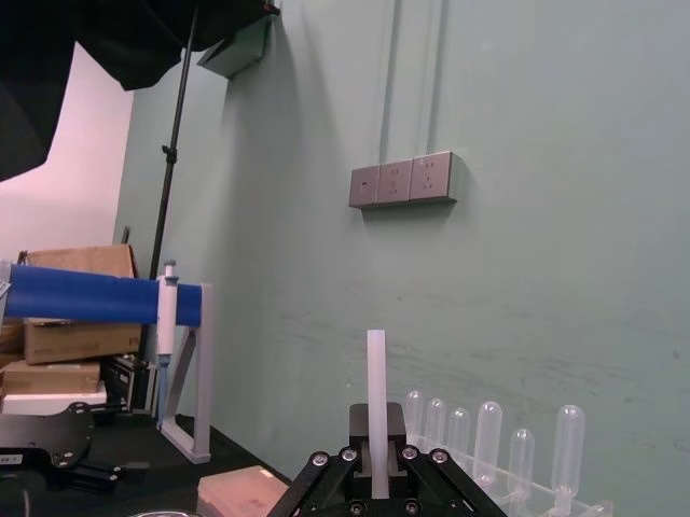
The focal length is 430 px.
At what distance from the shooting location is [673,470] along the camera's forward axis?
1.703 feet

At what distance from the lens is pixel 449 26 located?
864 mm

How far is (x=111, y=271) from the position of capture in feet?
5.526

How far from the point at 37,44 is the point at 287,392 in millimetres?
1163

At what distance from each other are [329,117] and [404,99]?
25.4 cm

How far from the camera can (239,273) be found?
133.3cm

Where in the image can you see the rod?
(374, 378)

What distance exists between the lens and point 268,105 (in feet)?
4.399

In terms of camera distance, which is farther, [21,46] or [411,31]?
[21,46]

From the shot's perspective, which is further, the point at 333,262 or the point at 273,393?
the point at 273,393

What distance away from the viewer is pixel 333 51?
113.6 cm

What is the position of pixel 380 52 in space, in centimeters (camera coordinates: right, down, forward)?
(7.3, -50.8, 100.4)

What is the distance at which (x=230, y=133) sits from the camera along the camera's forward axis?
1.511 metres

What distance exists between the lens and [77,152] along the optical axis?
231.0cm

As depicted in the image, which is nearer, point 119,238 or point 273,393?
point 273,393

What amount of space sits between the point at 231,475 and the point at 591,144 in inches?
26.89

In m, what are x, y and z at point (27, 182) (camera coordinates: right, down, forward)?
(-1.662, -0.429, 2.173)

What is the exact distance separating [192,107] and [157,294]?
55.50 inches
